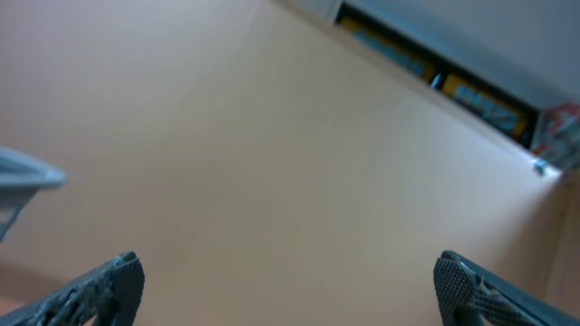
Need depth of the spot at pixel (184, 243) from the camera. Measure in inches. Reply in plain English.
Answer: Measured from the camera, the spot at pixel (184, 243) is 23.6 inches away.
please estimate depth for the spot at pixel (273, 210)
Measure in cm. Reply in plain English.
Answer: Looking through the camera, the spot at pixel (273, 210) is about 64.8 centimetres away.
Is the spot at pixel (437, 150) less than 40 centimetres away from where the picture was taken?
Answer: nope
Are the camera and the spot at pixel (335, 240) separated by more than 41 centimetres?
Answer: yep
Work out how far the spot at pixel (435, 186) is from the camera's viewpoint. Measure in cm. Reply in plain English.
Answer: The range from the camera to the spot at pixel (435, 186) is 76.9 centimetres.
